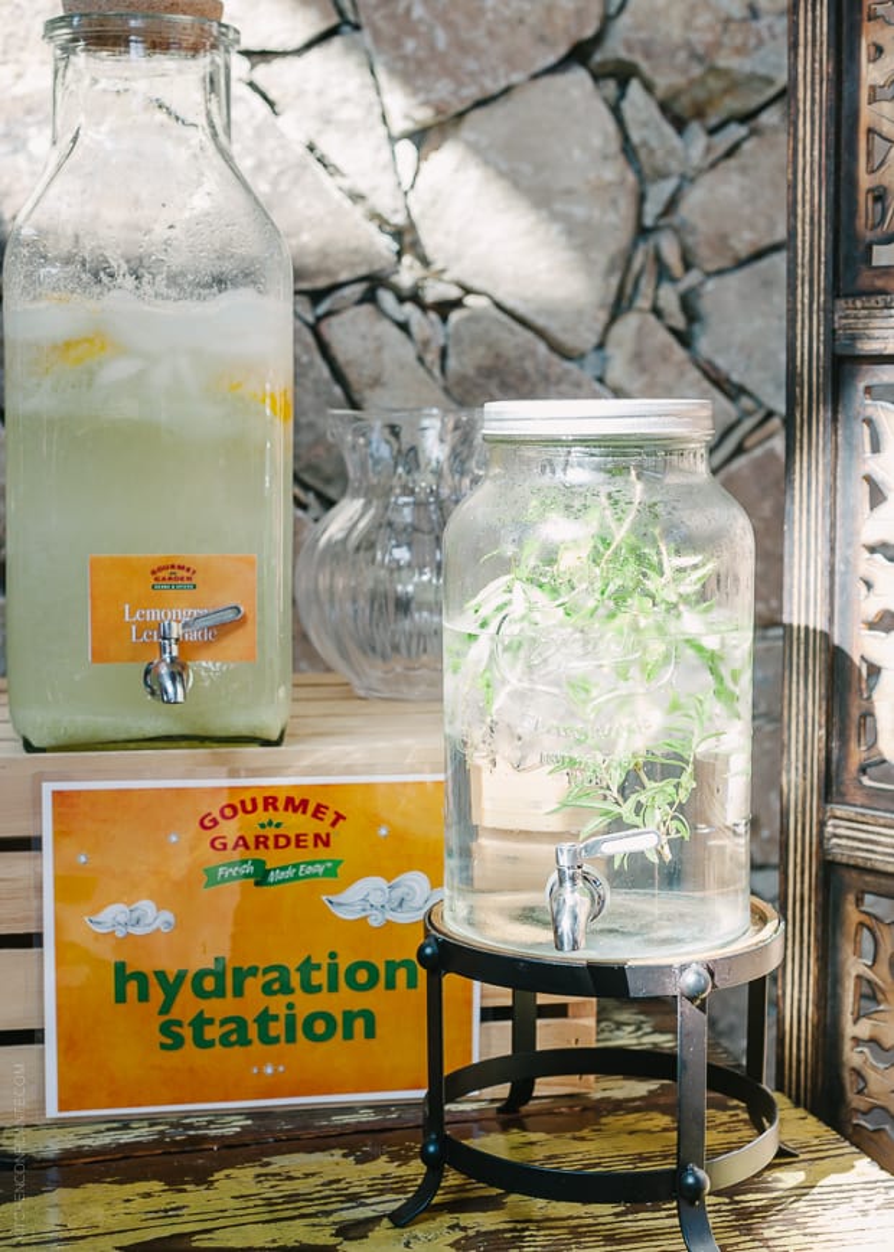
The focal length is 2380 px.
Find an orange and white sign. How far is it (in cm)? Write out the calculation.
Pixel: (242, 942)
Edges: (48, 959), (420, 929)
Size in the image = √((420 − 48)² + (959 − 929)²) = 373 px
Actual size ≈ 24.1 cm
Depth = focal length × actual size / size in the image = 2380 × 24.1 / 373 = 153.8 cm
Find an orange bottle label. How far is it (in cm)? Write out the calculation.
Pixel: (169, 600)
Edges: (90, 607), (255, 602)
Size in the image = √((255 − 90)² + (607 − 602)²) = 165 px
Actual size ≈ 10.6 cm
Depth = focal length × actual size / size in the image = 2380 × 10.6 / 165 = 152.9 cm
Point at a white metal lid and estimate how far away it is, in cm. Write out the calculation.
Pixel: (599, 419)
Edges: (483, 419), (711, 419)
Size in the image = 711 − 483 = 228 px
Actual size ≈ 12.8 cm
Depth = focal length × actual size / size in the image = 2380 × 12.8 / 228 = 133.6 cm
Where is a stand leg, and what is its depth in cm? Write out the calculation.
Pixel: (433, 1094)
Edges: (421, 1212), (436, 941)
Size in the image = √((436 − 421)² + (1212 − 941)²) = 271 px
Actual size ≈ 16.0 cm
Depth = focal length × actual size / size in the image = 2380 × 16.0 / 271 = 140.5 cm
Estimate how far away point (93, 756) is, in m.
1.514
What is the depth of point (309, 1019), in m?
1.547
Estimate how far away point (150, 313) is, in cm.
148.4
